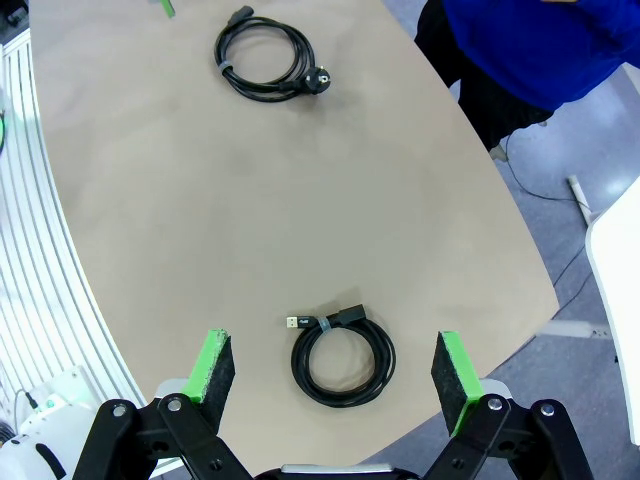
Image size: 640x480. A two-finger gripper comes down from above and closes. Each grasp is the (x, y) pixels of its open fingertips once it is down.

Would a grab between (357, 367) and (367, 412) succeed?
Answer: Yes

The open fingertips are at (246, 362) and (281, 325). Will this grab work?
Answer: No

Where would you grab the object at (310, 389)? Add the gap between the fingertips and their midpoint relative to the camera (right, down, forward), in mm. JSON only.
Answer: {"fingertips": [[354, 342], [377, 316]], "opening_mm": 44, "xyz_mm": [55, 101, 443]}

